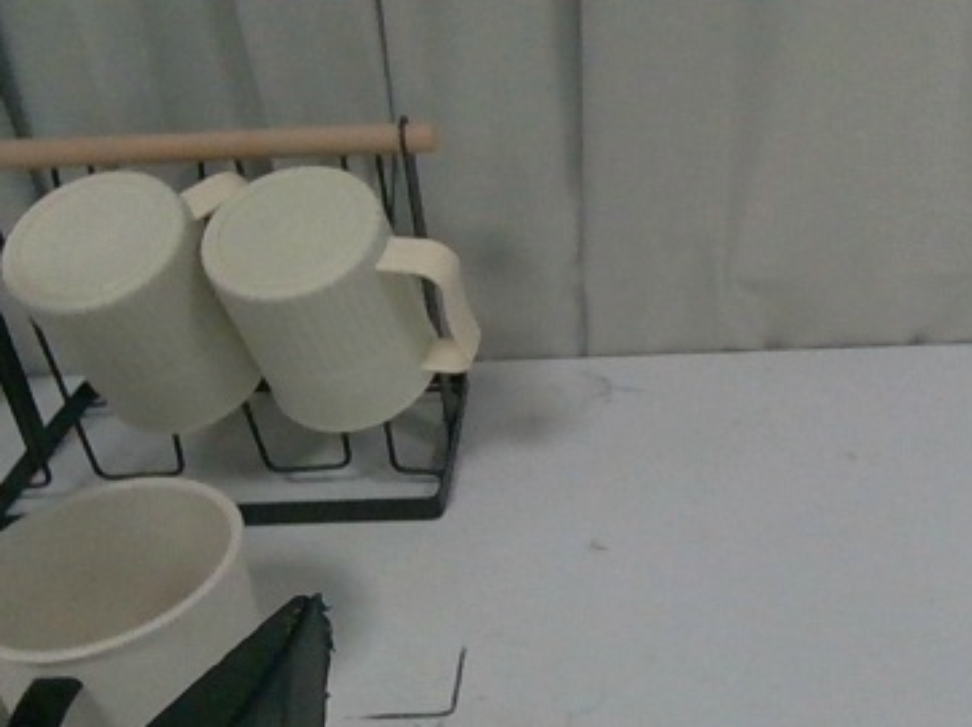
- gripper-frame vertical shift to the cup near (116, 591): Down 21.4 cm.
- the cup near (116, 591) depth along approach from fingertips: 23.6 cm.
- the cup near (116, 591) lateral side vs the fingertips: Left.
